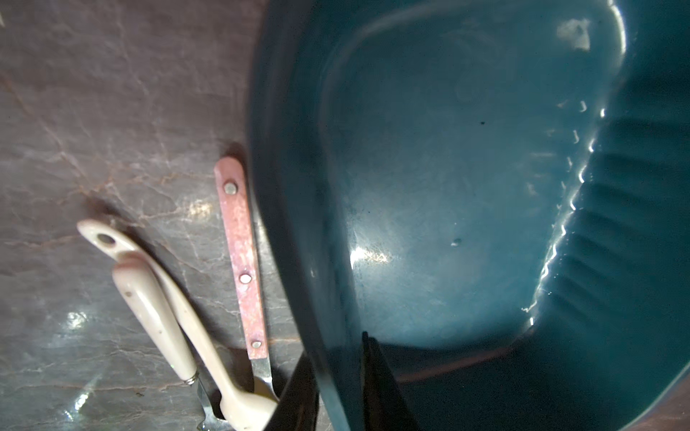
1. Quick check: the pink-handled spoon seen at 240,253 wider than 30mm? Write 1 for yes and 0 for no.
0
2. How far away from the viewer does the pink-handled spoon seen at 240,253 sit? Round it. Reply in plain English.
In this image, the depth of the pink-handled spoon seen at 240,253 is roughly 12cm.
